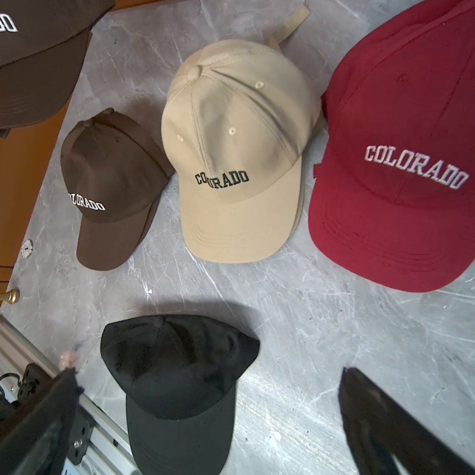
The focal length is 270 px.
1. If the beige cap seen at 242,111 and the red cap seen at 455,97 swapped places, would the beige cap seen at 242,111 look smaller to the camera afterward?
no
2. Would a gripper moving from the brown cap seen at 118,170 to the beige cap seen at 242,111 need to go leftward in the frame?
no
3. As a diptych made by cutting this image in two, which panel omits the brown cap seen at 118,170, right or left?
right
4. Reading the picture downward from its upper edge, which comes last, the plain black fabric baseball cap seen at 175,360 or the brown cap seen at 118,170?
the plain black fabric baseball cap
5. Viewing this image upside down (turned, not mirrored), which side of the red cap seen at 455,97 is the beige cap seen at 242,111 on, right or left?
right
